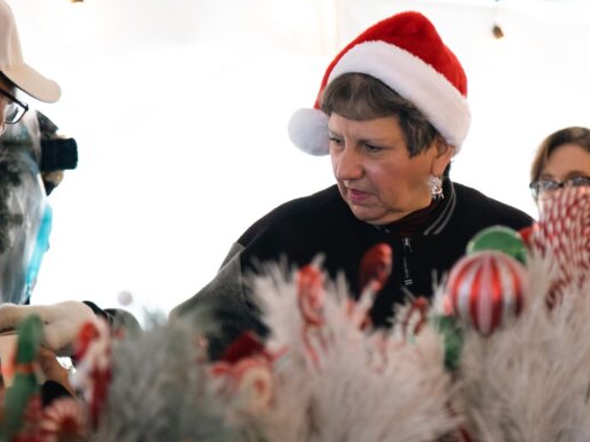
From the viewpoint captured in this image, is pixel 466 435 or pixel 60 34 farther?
pixel 60 34

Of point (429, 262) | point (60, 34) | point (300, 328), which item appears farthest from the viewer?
point (60, 34)

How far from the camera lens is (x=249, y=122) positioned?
4.09 m

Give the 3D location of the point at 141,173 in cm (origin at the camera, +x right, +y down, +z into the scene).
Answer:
(-49, -15, 390)

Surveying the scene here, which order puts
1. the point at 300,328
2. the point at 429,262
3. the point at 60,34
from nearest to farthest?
1. the point at 300,328
2. the point at 429,262
3. the point at 60,34

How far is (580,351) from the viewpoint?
3.42 feet

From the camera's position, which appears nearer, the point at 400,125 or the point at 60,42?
the point at 400,125

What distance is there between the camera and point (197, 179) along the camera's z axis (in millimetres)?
3993

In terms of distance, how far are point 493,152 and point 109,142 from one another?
166cm

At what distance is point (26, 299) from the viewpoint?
3216 mm

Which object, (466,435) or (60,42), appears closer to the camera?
(466,435)

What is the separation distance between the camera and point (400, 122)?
1892 mm

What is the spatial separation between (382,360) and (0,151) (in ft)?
7.67

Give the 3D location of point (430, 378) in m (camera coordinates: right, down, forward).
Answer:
(0.11, 0.12, 0.95)

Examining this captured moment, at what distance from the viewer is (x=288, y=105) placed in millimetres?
4120

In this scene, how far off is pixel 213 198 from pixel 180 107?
0.32 meters

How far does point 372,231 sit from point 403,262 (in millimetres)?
86

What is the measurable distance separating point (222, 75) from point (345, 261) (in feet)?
7.17

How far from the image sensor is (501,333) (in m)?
1.02

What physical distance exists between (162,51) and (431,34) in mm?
1985

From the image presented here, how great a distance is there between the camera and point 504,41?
15.5 ft

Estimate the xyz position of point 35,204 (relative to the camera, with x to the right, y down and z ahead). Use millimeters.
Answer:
(-677, -44, 3196)

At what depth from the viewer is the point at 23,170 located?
3128mm
